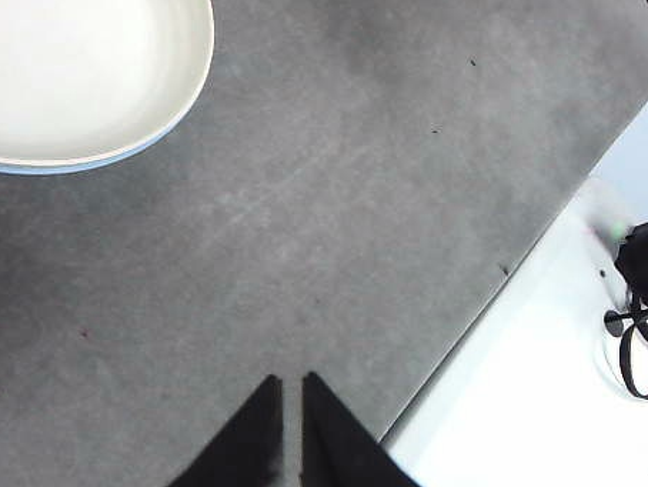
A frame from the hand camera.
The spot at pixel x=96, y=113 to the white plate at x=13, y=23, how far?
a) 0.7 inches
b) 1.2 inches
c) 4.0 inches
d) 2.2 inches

d

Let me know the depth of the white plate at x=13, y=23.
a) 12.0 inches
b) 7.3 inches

a

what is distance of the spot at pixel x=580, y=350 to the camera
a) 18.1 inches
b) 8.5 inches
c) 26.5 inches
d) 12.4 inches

a

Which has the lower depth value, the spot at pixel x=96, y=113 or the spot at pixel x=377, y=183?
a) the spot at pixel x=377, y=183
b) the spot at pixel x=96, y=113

b

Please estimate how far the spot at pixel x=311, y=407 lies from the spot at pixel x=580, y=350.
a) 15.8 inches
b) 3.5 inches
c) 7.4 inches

a

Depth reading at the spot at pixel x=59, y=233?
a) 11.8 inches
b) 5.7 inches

a

